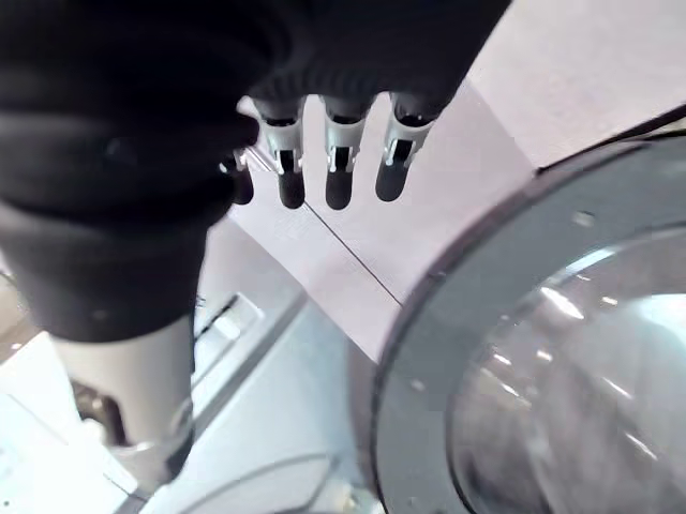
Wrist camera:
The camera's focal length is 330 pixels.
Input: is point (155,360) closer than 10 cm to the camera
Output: yes
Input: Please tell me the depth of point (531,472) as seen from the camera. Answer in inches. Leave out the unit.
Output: 7.3
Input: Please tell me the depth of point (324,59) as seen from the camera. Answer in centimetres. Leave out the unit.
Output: 6.1
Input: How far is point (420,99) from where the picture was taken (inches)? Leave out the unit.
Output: 3.8
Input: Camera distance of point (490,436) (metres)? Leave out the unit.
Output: 0.184
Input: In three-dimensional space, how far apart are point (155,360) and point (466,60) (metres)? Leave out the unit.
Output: 0.093
